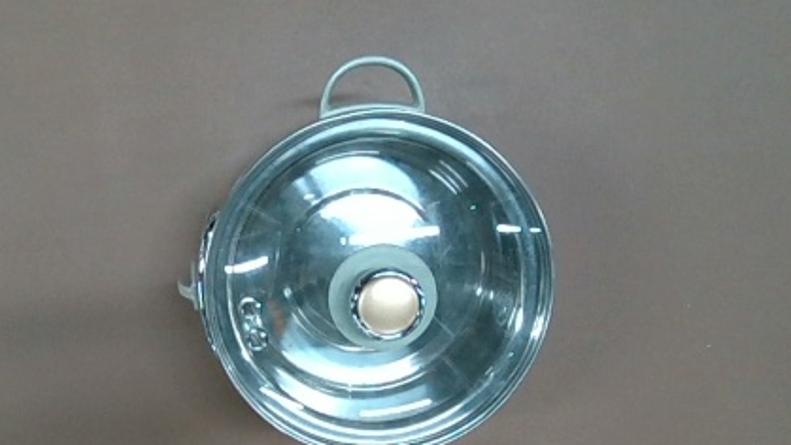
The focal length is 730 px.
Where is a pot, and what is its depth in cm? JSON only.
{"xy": [380, 300], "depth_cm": 45.1}
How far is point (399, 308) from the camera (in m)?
0.45
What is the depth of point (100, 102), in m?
0.60
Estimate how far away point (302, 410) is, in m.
0.54
